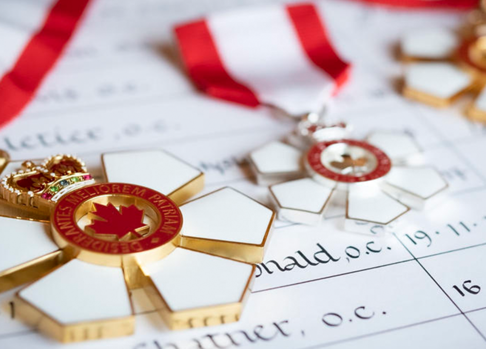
From this vantage point, how far off is the medal center disc at (116, 223)? Answer in a sentence. Answer: The medal center disc at (116, 223) sits about 0.182m away.
Guess how far the red maple leaf emblem is from the lens. Answer in a sentence. Answer: The camera is 0.182m from the red maple leaf emblem.
How far away from the viewer does the white enamel petal at (198, 279) sit? Tell me briefly. Answer: Close to 0.176m.
Please report the distance between the lens and the red and white ribbon at (264, 58). Tell me briefly. Answer: Maybe 0.253m.
What distance is point (110, 4) from the camera at? Tell me briefly. Answer: Close to 0.282m.
please estimate depth for point (352, 48)
Tell me briefly. Answer: Roughly 0.271m from the viewpoint.
Who's farther from the camera here, point (248, 188) or point (8, 7)? Answer in a sentence. Answer: Point (8, 7) is deeper.
Say how far the red maple leaf emblem at (117, 222) is from the white enamel petal at (198, 279). Answer in a sentence. Answer: They're about 0.018m apart.
